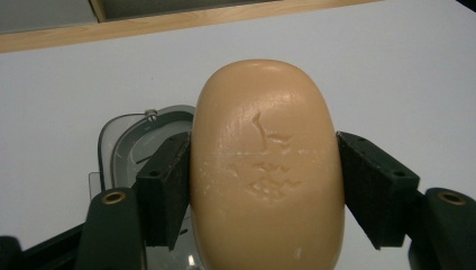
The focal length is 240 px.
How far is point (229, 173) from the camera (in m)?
0.081
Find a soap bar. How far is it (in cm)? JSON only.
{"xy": [266, 188], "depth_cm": 7.8}
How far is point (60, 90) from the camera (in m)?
0.261
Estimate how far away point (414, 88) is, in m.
0.317
